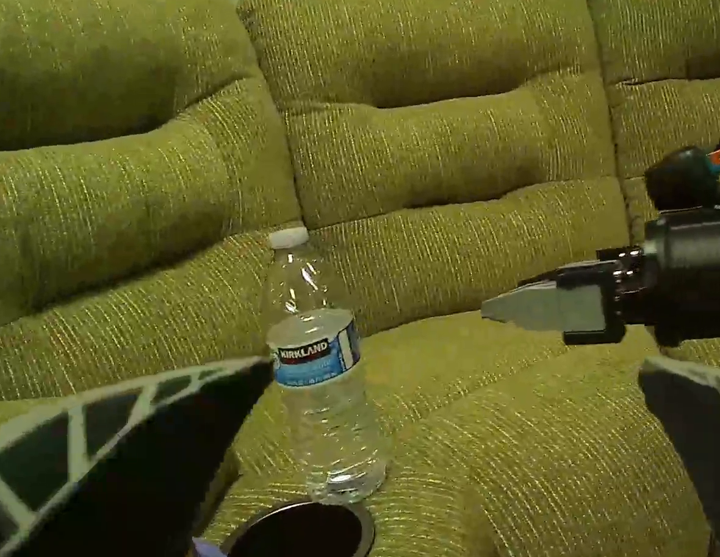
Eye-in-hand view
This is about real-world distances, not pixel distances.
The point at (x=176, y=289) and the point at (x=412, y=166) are 18.1 in apart.
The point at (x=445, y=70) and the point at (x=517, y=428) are 29.2 in apart.
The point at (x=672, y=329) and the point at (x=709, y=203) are 3.1 in apart.
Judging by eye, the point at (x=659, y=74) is 43.4 in from the camera.
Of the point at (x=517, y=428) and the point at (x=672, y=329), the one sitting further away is the point at (x=517, y=428).
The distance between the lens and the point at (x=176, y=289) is 32.8 in.
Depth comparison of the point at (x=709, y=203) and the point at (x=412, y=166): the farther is the point at (x=412, y=166).
